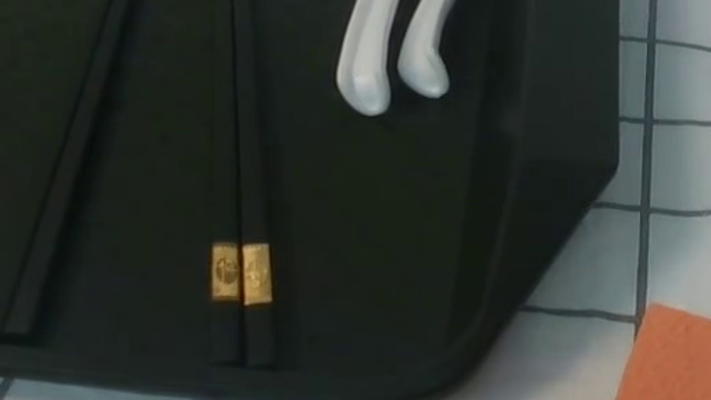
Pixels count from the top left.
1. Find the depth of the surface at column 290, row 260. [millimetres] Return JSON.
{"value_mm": 324}
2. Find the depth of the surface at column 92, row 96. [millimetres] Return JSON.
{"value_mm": 371}
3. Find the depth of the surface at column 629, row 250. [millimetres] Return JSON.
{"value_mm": 329}
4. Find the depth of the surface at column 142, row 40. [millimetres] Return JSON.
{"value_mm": 395}
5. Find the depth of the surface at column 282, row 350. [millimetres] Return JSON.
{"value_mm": 300}
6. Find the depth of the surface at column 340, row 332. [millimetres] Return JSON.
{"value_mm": 304}
